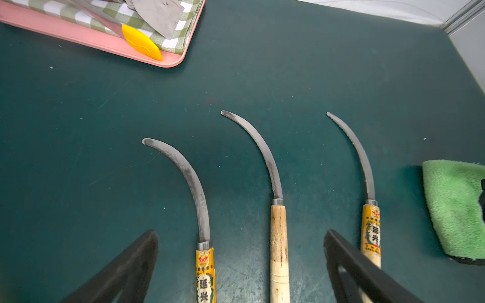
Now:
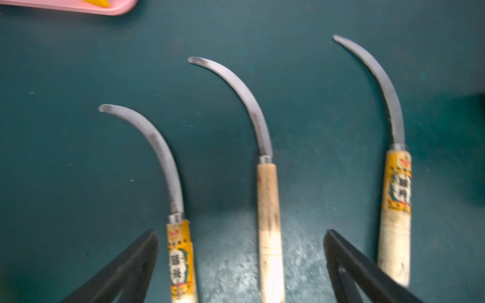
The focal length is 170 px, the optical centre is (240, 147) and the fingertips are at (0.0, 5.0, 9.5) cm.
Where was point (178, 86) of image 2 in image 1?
[210, 132]
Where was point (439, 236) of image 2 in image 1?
[400, 275]
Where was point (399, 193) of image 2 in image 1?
[373, 238]
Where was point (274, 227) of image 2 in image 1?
[285, 258]
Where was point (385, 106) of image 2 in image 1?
[361, 169]
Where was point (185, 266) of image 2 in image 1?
[211, 290]
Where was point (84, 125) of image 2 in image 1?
[126, 154]
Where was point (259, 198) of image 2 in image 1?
[272, 234]
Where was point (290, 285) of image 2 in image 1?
out of view
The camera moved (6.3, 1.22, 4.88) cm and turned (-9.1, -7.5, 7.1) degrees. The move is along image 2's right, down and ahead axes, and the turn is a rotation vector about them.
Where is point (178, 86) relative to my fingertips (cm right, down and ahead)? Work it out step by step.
Match in image 1: (210, 132)
Lens distortion: small
Without the rotation = (210, 132) rotated by (9.1, 7.5, -7.1) degrees = (229, 107)
Disparity in x = 229 − 178 = 51 px
Pixels from centre = 229 − 240 = -11 px
Depth = (focal length × move right − pixels from centre × move ahead) ÷ disparity = (170 × 6.3 − (-11) × 4.88) ÷ 51 = (1071 − (-53.68)) ÷ 51 = 1124.68 ÷ 51 = 22.1 cm
Right of the camera ≈ -8.1 cm
Down from the camera ≈ -7.5 cm
From the fingertips = (right, down, depth) − fingertips = (-8.1, -7.5, 22.1) − (0.0, 5.0, 9.5) = (-8.1, -12.5, 12.6) cm
Would the fingertips close on that exact spot? no
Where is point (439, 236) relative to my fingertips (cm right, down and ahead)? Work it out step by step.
Match in image 1: (400, 275)
Lens distortion: small
Without the rotation = (400, 275) rotated by (9.1, 7.5, -7.1) degrees = (443, 230)
Disparity in y = 230 − 236 = -6 px, too small to triangulate
Estimated depth ≈ 19.0 cm
Right of the camera ≈ 22.3 cm
Down from the camera ≈ 9.4 cm
From the fingertips = (right, down, depth) − fingertips = (22.3, 9.4, 19.0) − (0.0, 5.0, 9.5) = (22.3, 4.4, 9.5) cm
Would the fingertips close on that exact spot? no
